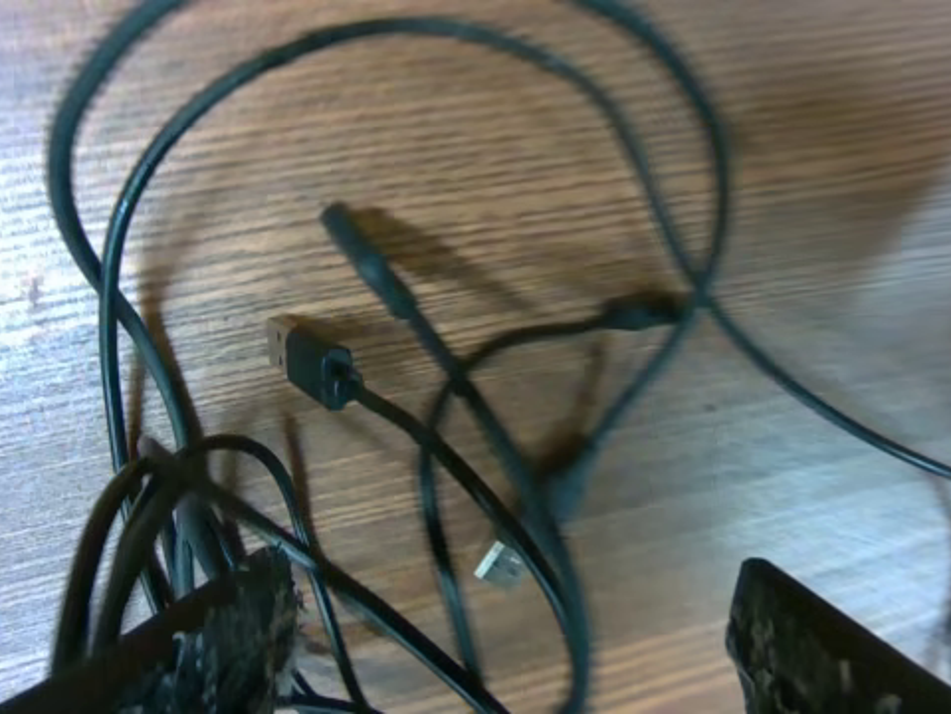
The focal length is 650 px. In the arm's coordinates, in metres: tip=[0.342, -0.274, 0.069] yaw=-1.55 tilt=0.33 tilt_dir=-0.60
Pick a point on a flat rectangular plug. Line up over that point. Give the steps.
Flat rectangular plug: at (298, 357)
Where the gripper would land: (460, 426)
Offset right in the picture ≈ -0.040 m
Offset up in the picture ≈ 0.022 m
Picture right, in the arm's axes = (cos(yaw), sin(yaw)) = (cos(-1.55), sin(-1.55)) = (0.021, -1.000)
Picture up, in the arm's axes = (-sin(yaw), cos(yaw)) = (1.000, 0.021)
Move = offset right * picture right + offset up * picture up = -0.040 * (0.021, -1.000) + 0.022 * (1.000, 0.021) = (0.021, 0.040) m
New position = tip + move = (0.342, -0.274) + (0.021, 0.040) = (0.363, -0.234) m
Length of the move = sqrt(0.021^2 + 0.040^2) = 0.045 m
Already lined up (within 0.02 m)? 0.045 >= 0.02, so no
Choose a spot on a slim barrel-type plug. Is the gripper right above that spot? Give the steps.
Slim barrel-type plug: at (365, 252)
Where the gripper would land: (460, 426)
Offset right in the picture ≈ -0.023 m
Offset up in the picture ≈ 0.047 m
Picture right, in the arm's axes = (cos(yaw), sin(yaw)) = (cos(-1.55), sin(-1.55)) = (0.021, -1.000)
Picture up, in the arm's axes = (-sin(yaw), cos(yaw)) = (1.000, 0.021)
Move = offset right * picture right + offset up * picture up = -0.023 * (0.021, -1.000) + 0.047 * (1.000, 0.021) = (0.047, 0.024) m
New position = tip + move = (0.342, -0.274) + (0.047, 0.024) = (0.389, -0.250) m
Length of the move = sqrt(0.047^2 + 0.024^2) = 0.053 m
Lined up (within 0.02 m)? 0.053 >= 0.02, so no
